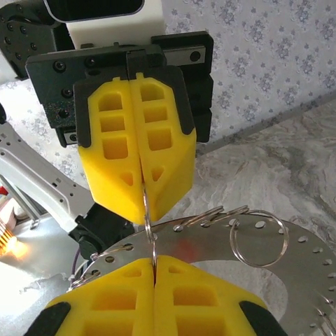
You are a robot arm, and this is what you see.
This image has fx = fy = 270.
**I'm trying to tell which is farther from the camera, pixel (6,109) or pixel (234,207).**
pixel (6,109)

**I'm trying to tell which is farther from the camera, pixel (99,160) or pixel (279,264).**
pixel (279,264)

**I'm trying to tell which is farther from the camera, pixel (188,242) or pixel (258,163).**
pixel (258,163)

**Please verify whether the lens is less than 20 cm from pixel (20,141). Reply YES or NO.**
NO

